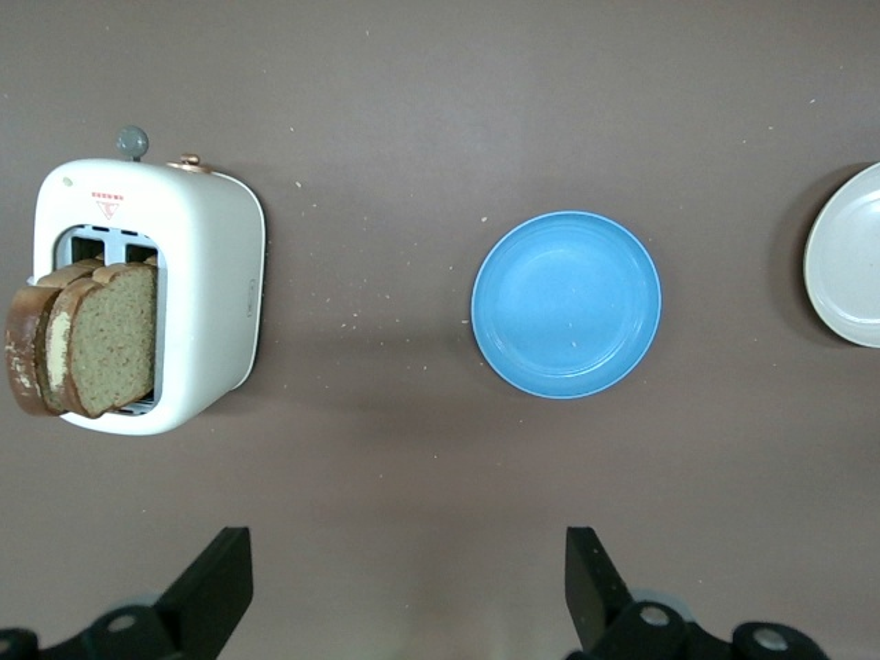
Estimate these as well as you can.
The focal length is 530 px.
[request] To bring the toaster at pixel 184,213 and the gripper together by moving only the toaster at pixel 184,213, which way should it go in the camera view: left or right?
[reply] right
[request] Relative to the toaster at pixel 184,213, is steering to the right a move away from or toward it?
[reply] away from
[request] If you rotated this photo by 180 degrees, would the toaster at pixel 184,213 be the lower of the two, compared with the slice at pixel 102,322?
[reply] yes
